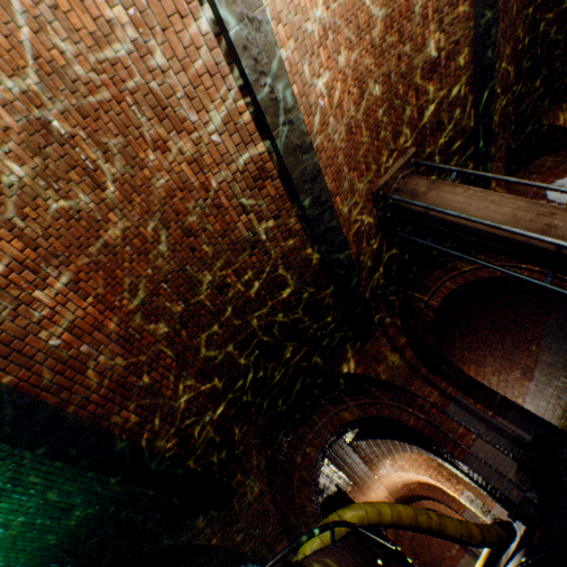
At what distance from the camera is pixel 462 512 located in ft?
64.1

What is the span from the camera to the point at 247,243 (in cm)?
577

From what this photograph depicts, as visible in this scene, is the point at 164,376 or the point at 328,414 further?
the point at 328,414

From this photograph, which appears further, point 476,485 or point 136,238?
point 476,485

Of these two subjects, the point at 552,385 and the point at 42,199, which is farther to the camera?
the point at 552,385

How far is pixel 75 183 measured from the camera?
391 centimetres

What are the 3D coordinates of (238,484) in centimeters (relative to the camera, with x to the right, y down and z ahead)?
(-104, 452, 810)

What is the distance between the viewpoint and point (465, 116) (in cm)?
817

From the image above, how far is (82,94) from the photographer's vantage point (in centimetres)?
360

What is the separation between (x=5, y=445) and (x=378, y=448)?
12.2 m

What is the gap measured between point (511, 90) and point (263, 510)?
12.1m

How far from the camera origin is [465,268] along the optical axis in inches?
417

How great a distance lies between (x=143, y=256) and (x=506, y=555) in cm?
1558

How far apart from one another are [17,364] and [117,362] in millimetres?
1259

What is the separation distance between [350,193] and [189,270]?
342cm

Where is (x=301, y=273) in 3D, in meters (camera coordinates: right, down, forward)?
(0.31, -0.19, 6.78)

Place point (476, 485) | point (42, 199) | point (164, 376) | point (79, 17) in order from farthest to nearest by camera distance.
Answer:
1. point (476, 485)
2. point (164, 376)
3. point (42, 199)
4. point (79, 17)

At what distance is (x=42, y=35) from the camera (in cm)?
321

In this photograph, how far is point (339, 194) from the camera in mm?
6543

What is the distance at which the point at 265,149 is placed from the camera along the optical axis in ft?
16.5

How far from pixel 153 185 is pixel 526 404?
18586 mm

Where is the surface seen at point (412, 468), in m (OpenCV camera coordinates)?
(5.69, 8.25, 16.51)

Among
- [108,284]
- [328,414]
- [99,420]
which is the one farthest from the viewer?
[328,414]
